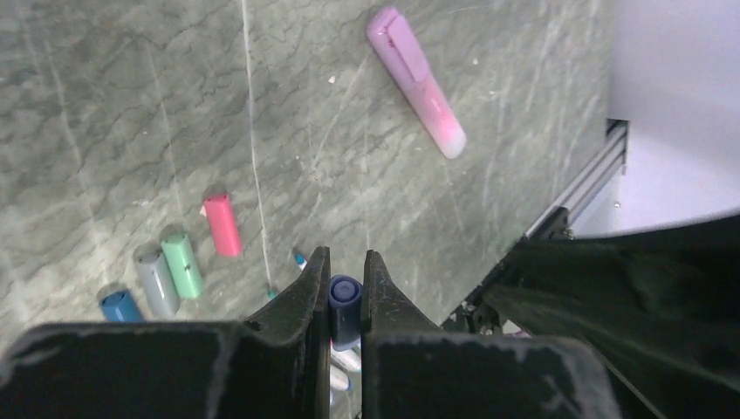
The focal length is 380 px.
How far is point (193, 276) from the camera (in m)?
0.18
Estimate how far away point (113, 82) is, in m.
0.15
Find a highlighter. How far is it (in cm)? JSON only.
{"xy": [392, 38], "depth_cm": 21.1}
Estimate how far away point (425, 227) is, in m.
0.30
